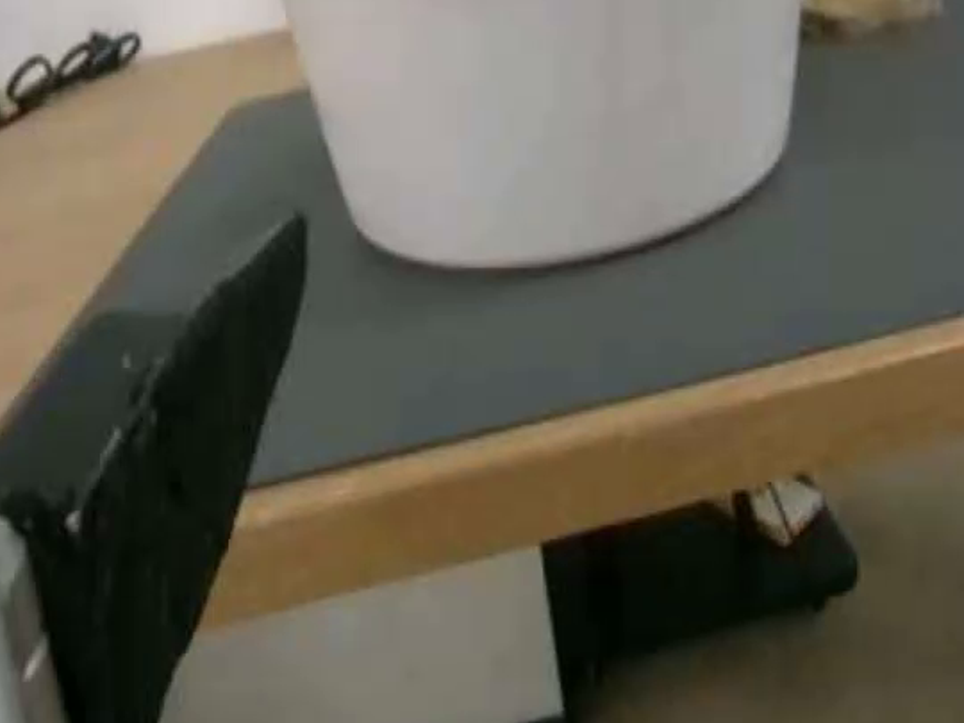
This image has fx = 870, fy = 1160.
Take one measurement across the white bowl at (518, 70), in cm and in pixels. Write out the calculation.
True span ~ 18.1 cm
Edge pixels: (318, 114), (801, 8)
Span in pixels = sqrt((801 - 318)**2 + (114 - 8)**2) = 494 px
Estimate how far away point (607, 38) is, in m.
0.28
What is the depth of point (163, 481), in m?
0.09
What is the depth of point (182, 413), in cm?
9.8
